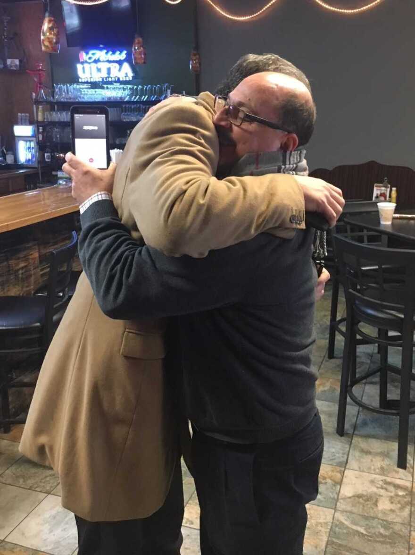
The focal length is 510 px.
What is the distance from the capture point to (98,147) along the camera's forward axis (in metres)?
3.29

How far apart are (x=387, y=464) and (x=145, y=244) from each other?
201 centimetres

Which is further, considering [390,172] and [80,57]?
[80,57]

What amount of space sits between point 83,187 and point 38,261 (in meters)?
2.17

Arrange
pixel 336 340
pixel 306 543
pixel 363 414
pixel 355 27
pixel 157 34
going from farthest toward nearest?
1. pixel 157 34
2. pixel 355 27
3. pixel 336 340
4. pixel 363 414
5. pixel 306 543

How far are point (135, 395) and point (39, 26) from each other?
7.28 m

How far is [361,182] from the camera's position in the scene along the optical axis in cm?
557

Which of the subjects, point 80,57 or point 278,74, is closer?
point 278,74

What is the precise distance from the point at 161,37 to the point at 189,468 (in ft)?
19.9

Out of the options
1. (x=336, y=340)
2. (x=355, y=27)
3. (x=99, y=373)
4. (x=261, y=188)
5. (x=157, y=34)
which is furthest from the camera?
(x=157, y=34)

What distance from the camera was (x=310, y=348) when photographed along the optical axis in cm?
117

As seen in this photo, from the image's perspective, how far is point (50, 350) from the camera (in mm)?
1196

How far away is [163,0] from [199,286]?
6.16 m

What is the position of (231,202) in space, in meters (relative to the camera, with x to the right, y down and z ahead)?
(0.04, -0.13, 0.86)

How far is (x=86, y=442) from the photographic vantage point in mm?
1106

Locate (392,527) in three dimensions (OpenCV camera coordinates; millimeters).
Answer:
(745, 1009, 2066)

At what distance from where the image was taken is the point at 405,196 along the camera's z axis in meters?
5.38

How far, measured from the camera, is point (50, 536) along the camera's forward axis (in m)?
2.02

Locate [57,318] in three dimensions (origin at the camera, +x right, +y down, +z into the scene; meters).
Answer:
(-0.75, 0.21, 2.55)

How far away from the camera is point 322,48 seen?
548 cm

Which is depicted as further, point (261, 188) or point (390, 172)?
point (390, 172)

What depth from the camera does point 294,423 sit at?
1.12 m

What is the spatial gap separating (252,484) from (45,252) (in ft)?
8.22
